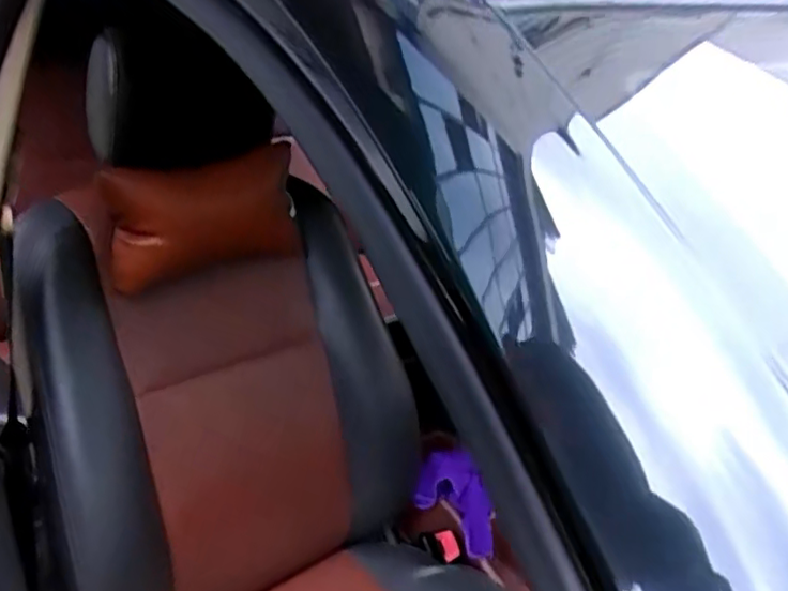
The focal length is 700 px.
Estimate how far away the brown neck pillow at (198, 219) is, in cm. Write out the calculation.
Edge pixels: (109, 254), (296, 228)
Actual span ≈ 23.0 cm
Apparent span = √((296 - 109)² + (254 - 228)²) = 189 px
Distance = focal length × actual span / apparent span = 700 × 23.0 / 189 = 85.2 cm
